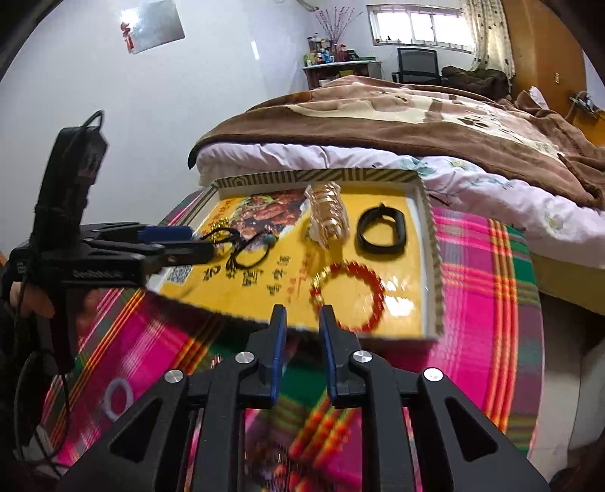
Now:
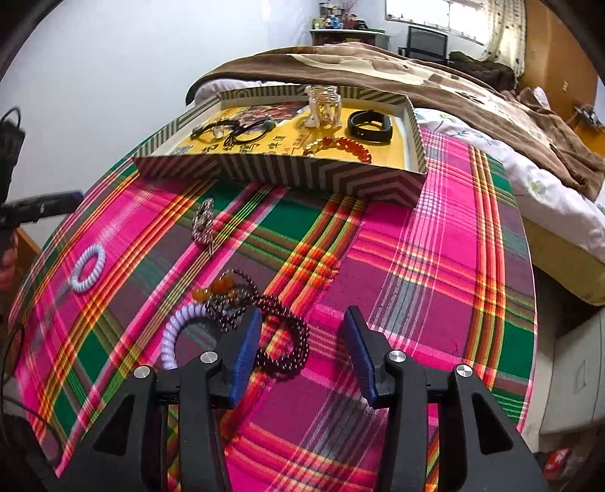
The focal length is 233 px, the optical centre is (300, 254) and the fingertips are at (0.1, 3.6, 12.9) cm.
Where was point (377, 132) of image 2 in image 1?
[390, 247]
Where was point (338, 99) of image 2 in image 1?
[342, 210]
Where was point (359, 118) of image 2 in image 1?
[369, 220]
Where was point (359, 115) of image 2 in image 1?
[368, 217]
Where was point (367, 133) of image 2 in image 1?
[379, 249]
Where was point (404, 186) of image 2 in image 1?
[418, 345]
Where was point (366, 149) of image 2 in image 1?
[378, 276]
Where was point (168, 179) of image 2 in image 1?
[177, 309]
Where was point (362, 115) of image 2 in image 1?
[372, 215]
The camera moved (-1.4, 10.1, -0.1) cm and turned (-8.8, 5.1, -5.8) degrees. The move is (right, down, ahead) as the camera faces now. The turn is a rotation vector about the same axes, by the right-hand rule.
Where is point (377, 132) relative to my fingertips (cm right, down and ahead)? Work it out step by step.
Same point in image 1: (390, 247)
Lens distortion: too large to triangulate
Depth by eye ≈ 22.3 cm
Right of the camera ≈ 8.6 cm
Down from the camera ≈ -13.5 cm
From the fingertips = (right, down, depth) − fingertips = (8.6, -13.5, 22.3) − (0.1, 3.6, 12.9) = (8.5, -17.1, 9.4) cm
If I closed now, would that point be between the fingertips? no
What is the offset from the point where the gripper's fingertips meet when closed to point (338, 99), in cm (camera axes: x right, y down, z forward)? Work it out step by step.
Same point in image 1: (342, 210)
Lens distortion: too large to triangulate
Depth by eye ≈ 21.0 cm
Right of the camera ≈ 4.1 cm
Down from the camera ≈ -16.8 cm
From the fingertips = (right, down, depth) − fingertips = (4.1, -16.8, 21.0) − (0.1, 3.6, 12.9) = (4.0, -20.4, 8.1) cm
If I closed now, would that point be between the fingertips? no
